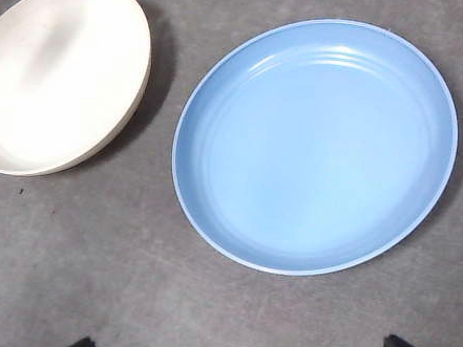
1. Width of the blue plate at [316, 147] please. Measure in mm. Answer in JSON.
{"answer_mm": 200}
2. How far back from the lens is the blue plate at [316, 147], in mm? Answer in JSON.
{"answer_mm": 358}
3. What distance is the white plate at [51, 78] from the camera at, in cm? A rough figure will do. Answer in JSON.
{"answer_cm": 45}
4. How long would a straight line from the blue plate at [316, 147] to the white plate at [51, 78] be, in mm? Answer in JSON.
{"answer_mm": 264}
